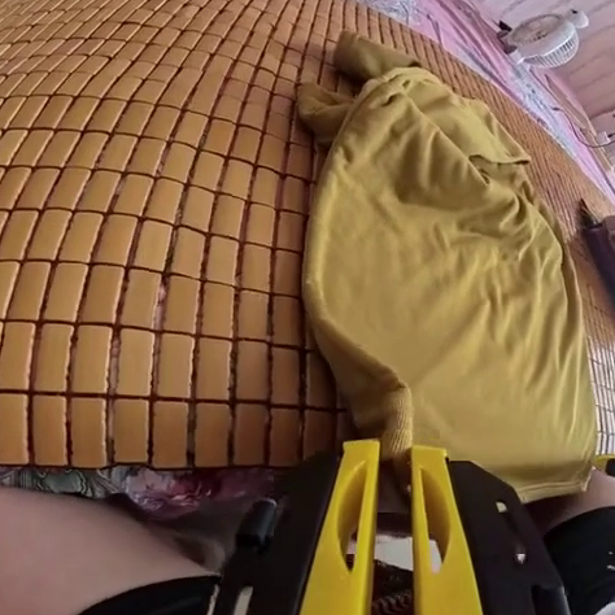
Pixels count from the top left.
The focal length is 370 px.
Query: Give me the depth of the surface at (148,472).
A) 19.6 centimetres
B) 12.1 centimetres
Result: A
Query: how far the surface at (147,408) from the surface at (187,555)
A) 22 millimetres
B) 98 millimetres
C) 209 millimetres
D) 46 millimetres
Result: B
